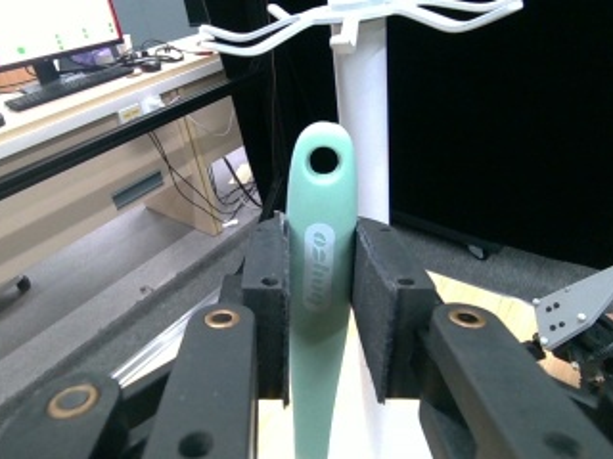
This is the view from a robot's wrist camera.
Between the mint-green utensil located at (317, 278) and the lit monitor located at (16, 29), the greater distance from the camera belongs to the lit monitor.
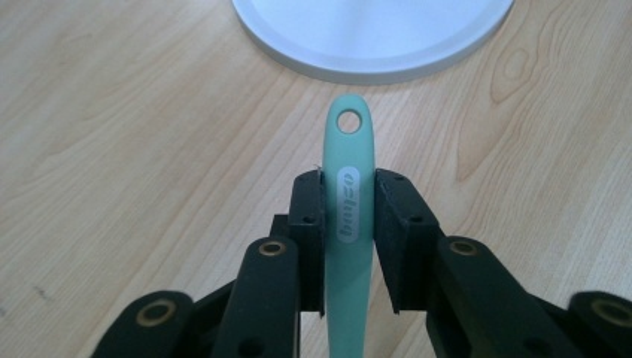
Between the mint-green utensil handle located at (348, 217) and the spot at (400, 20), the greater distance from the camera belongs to the spot at (400, 20).
